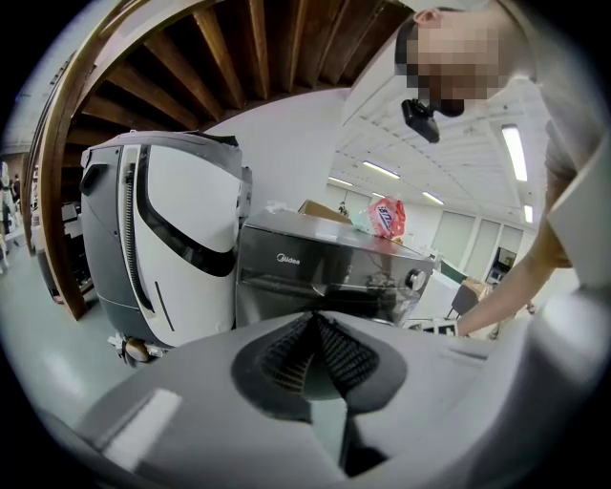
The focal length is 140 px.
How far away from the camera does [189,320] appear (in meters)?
0.407

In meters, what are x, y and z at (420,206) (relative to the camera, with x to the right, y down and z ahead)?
(5.019, -1.613, 5.514)

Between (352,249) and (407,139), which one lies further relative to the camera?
(407,139)

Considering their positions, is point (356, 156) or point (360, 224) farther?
point (356, 156)

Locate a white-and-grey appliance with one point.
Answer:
[161,247]

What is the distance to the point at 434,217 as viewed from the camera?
491.2 cm

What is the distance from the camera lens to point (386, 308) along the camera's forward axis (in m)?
0.376

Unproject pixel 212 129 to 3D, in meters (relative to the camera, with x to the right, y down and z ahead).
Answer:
(-1.053, -1.212, 1.120)

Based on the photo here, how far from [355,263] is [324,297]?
0.356 feet

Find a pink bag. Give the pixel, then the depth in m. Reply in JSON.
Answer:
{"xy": [388, 218], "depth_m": 0.618}

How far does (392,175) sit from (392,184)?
48.70 inches

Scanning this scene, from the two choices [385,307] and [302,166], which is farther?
[302,166]

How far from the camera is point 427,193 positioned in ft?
13.752

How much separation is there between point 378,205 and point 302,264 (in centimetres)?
52.3

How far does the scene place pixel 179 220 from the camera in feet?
1.094

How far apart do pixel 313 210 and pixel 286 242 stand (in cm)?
95.1

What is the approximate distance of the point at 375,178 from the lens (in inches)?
184.86

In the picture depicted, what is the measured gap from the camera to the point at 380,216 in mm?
616

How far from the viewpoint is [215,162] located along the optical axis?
35.5 centimetres
